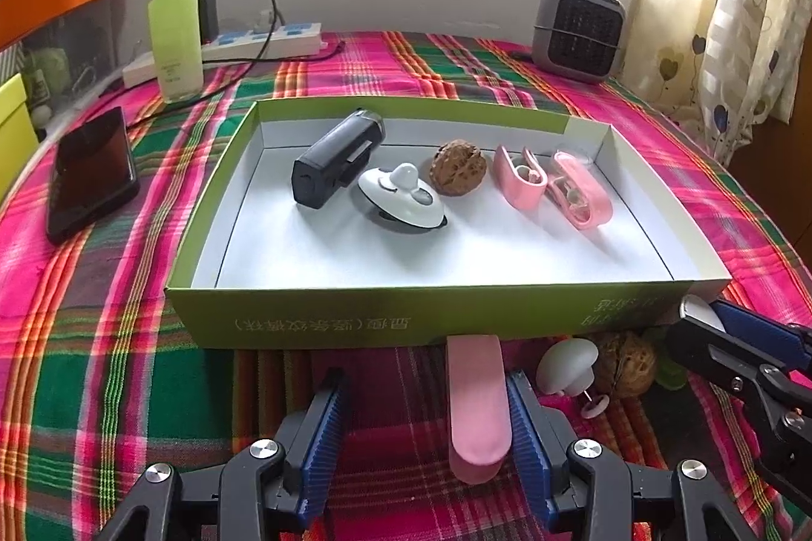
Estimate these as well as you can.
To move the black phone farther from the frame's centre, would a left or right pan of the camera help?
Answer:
right
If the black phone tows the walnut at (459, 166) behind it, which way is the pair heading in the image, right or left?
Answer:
left
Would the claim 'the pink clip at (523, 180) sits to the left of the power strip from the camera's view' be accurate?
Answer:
no
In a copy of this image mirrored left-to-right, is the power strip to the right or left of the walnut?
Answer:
right
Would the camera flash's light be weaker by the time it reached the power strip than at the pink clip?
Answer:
yes
